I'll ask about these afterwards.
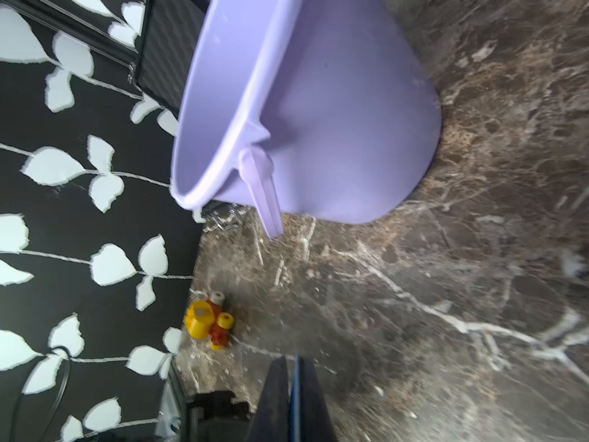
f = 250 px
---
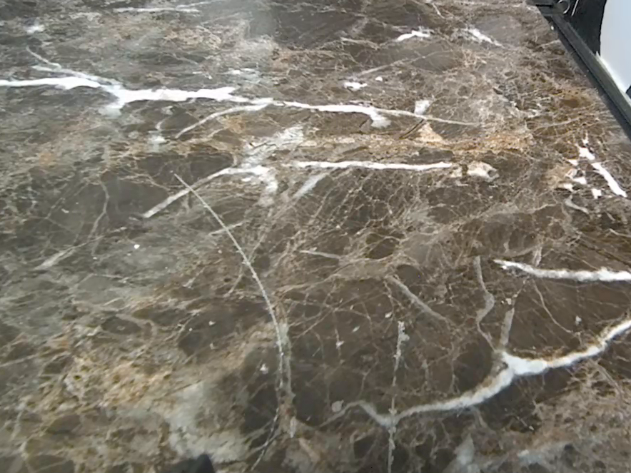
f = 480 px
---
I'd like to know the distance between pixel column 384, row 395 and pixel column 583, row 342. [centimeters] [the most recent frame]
About 8.8 cm, straight-line.

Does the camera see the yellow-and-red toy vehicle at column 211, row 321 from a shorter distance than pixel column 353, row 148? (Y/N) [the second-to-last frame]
N

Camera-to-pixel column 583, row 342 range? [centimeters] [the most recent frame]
It's roughly 18.6 cm from the lens.

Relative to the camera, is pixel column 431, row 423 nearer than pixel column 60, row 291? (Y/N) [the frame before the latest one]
Y

